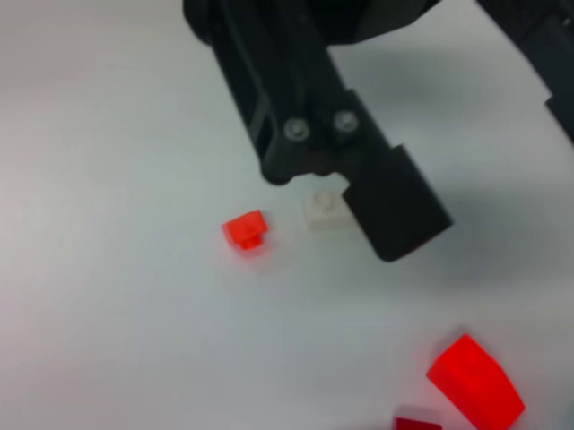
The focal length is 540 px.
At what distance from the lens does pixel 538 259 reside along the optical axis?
23.0cm

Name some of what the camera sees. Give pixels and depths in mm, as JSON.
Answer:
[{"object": "pale white studded block", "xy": [325, 210], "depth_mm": 243}]

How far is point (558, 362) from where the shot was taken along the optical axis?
20.5 cm

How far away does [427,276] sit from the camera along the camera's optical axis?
225 mm

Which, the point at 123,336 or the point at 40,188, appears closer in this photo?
the point at 123,336

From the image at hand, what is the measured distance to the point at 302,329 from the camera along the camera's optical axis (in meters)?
0.213

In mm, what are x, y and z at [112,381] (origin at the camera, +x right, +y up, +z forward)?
(-66, -60, 201)

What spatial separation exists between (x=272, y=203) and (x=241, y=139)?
42 millimetres

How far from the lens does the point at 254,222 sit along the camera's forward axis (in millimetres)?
228

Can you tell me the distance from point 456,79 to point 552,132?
2.19 inches

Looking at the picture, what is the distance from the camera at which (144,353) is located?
20.7 cm

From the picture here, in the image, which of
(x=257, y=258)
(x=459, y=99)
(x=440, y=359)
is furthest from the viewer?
(x=459, y=99)

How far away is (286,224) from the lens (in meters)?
0.240

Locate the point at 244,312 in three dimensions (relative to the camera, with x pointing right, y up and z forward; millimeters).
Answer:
(-19, -38, 217)

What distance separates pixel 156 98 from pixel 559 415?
9.06 inches

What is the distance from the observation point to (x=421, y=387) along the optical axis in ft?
0.657

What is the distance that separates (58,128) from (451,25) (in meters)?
0.222

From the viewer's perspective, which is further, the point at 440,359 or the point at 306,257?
the point at 306,257
